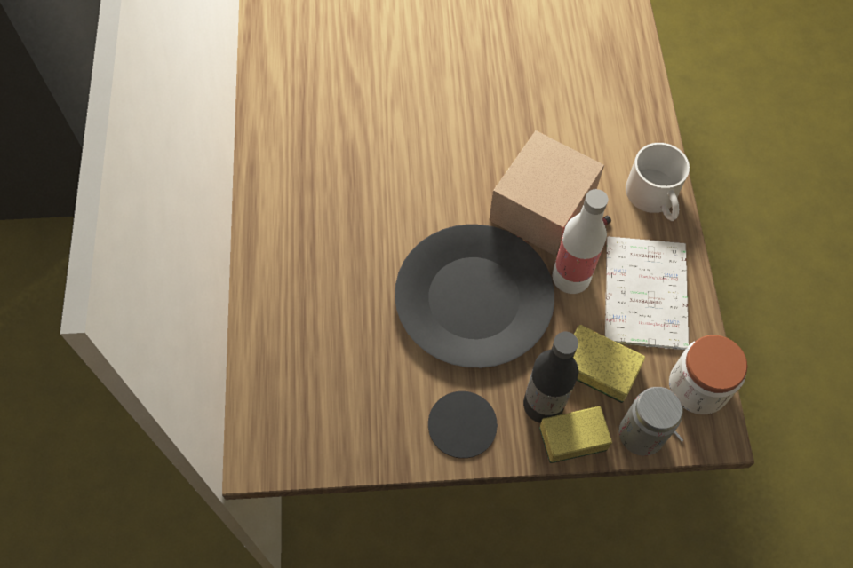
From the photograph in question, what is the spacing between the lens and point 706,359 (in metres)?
1.285

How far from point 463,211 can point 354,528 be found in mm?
756

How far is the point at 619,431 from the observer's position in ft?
4.363

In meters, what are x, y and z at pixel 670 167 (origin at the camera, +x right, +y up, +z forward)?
(0.398, 0.191, 1.514)

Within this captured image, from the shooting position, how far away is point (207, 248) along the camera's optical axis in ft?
4.223

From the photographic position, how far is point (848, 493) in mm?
1931

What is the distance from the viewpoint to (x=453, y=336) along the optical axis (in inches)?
55.12

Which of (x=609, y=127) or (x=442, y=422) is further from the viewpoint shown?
(x=609, y=127)

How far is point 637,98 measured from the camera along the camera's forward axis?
5.279 feet

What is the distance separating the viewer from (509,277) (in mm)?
1447

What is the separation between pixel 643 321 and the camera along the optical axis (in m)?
1.409

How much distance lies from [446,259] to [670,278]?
349 millimetres

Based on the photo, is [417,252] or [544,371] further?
[417,252]

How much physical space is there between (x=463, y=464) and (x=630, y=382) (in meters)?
0.268

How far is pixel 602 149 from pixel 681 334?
0.354 m

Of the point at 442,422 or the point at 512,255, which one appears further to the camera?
the point at 512,255

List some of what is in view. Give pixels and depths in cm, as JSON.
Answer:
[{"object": "box", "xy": [544, 191], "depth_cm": 141.6}, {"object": "book", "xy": [646, 293], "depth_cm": 143.1}]

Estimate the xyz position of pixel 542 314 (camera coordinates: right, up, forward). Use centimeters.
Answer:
(17.6, -4.6, 140.6)
